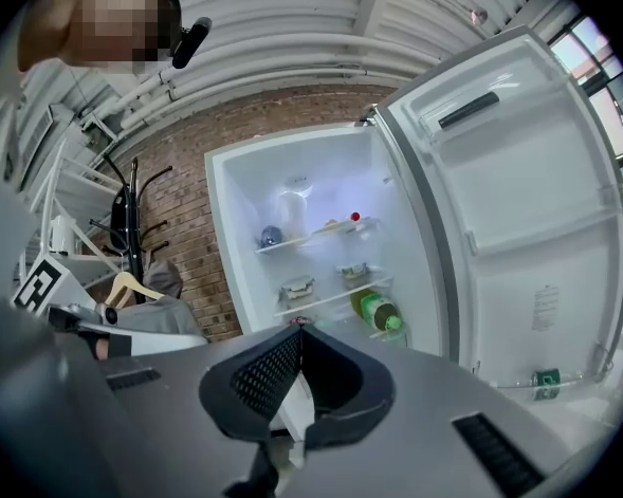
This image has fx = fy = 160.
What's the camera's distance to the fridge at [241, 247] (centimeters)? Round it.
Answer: 34
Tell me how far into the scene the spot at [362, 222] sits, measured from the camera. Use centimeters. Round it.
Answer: 57
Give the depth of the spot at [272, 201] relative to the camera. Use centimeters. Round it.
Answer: 62
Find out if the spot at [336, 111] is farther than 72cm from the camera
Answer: Yep
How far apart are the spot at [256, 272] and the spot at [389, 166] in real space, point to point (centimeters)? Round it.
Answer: 45
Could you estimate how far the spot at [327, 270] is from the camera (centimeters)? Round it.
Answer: 75
